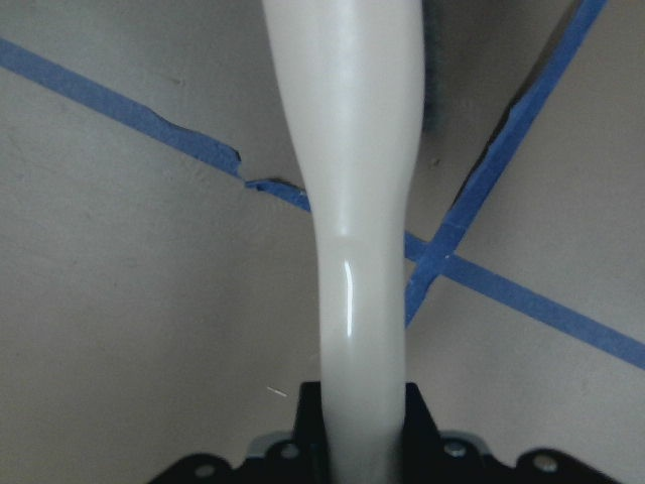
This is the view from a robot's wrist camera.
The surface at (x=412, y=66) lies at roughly 11.2 cm from the camera.
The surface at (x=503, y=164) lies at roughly 16.7 cm from the camera.
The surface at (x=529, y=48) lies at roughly 15.3 cm from the camera.
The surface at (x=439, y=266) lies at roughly 18.4 cm from the camera.
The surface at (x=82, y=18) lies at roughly 16.5 cm from the camera.
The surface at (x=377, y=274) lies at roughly 12.0 cm from the camera.
